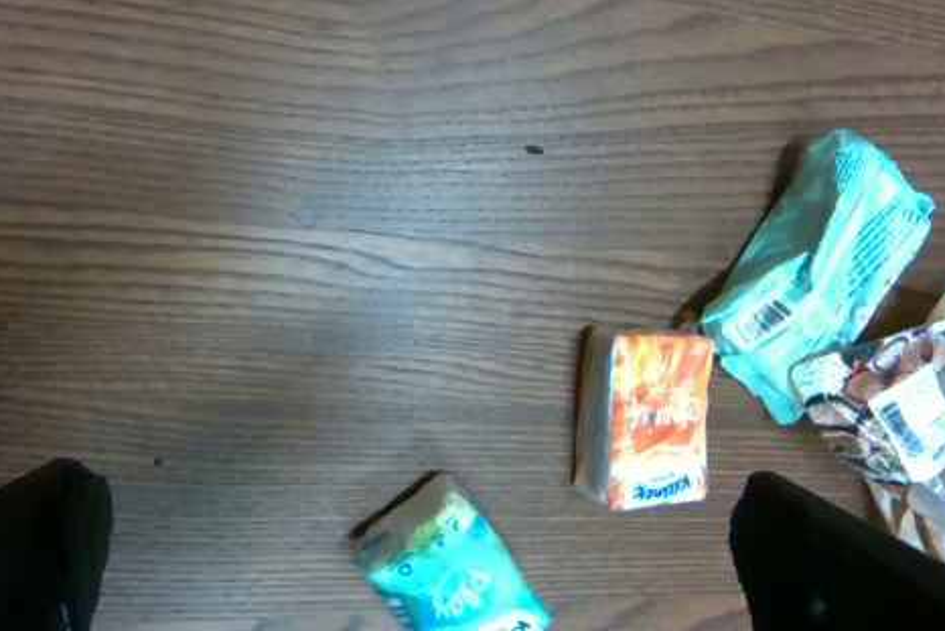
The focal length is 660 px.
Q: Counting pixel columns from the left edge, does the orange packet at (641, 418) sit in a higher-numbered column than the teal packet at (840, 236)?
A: No
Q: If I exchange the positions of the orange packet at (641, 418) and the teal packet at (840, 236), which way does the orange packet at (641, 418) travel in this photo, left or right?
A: Right
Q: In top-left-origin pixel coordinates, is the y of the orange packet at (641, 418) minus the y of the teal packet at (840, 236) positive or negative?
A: Positive
